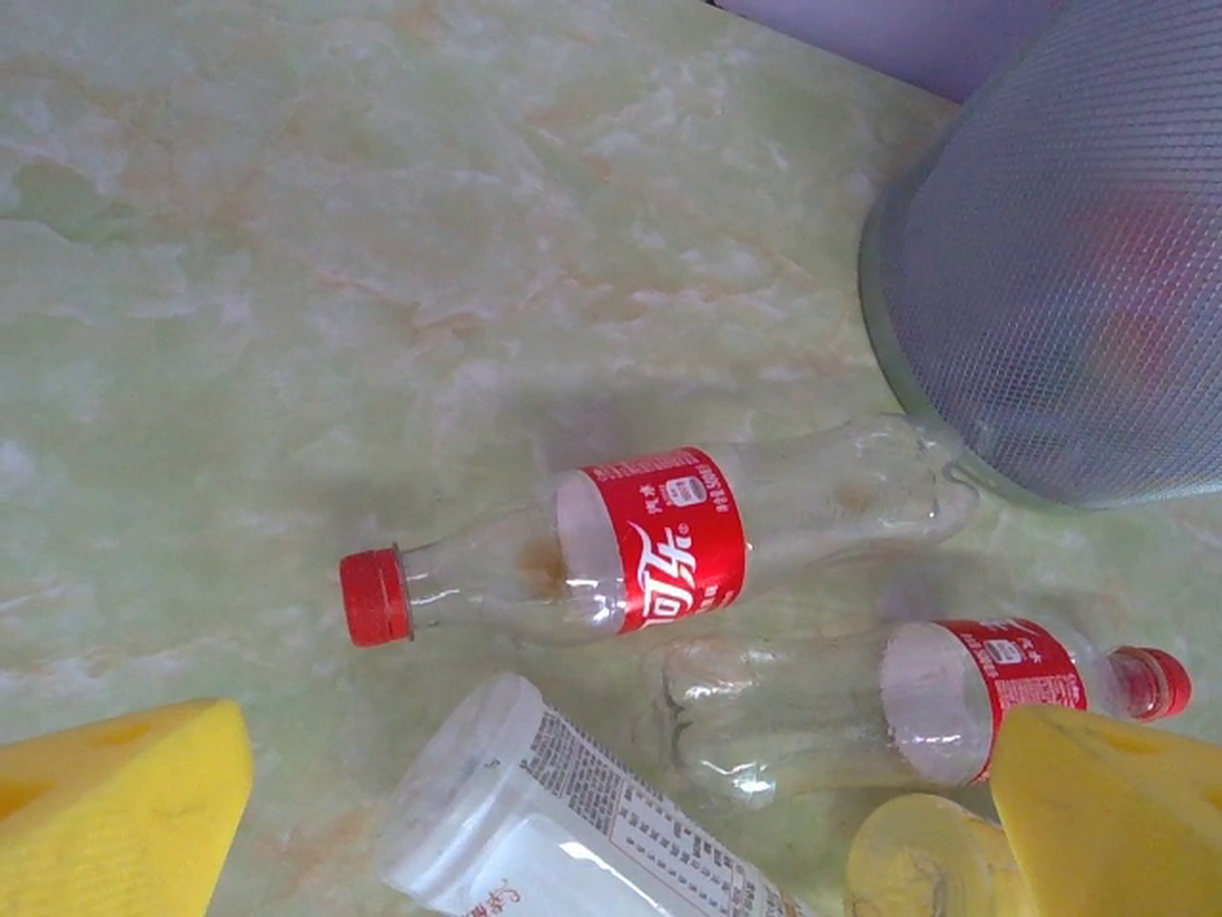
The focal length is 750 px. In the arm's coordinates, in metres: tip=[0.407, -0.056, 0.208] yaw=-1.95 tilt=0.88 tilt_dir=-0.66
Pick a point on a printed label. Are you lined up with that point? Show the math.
Printed label: at (673, 507)
Where the gripper would land, going straight down: (461, 701)
Gap right in the image ≈ 0.061 m
Gap up in the image ≈ 0.062 m
Image right, in the arm's axes = (cos(yaw), sin(yaw)) = (cos(-1.95), sin(-1.95)) = (-0.370, -0.929)
Image up, in the arm's axes = (-sin(yaw), cos(yaw)) = (0.929, -0.370)
Move = gap right · image right + gap up · image up = 0.061 · (-0.370, -0.929) + 0.062 · (0.929, -0.370) = (0.035, -0.080) m
Goal = tip + move = (0.407, -0.056) + (0.035, -0.080) = (0.442, -0.136) m
Distance to move = √(0.035² + (-0.080)²) = 0.087 m
Lined up (within 0.02 m)? 0.087 ≥ 0.02, so no
